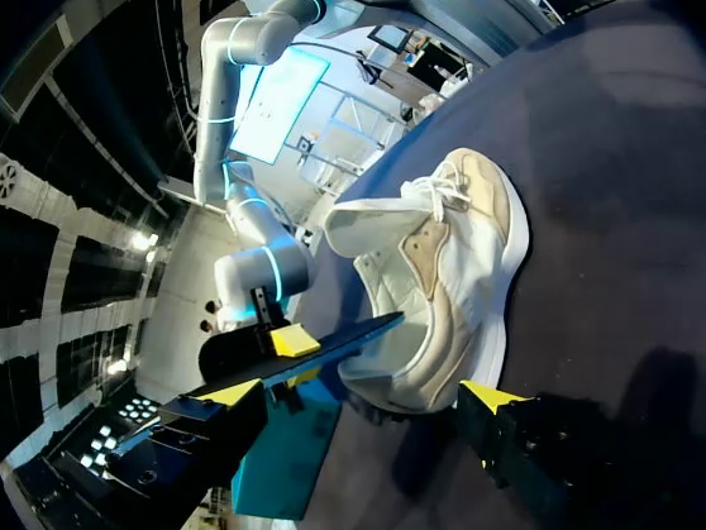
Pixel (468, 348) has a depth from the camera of 17.4 centimeters.
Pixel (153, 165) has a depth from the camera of 447.7 centimeters.
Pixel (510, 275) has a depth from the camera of 20.3 centimeters.
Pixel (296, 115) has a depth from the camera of 185.0 centimeters.
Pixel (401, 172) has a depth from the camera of 56.3 centimeters.
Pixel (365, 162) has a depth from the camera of 366.8 centimeters.
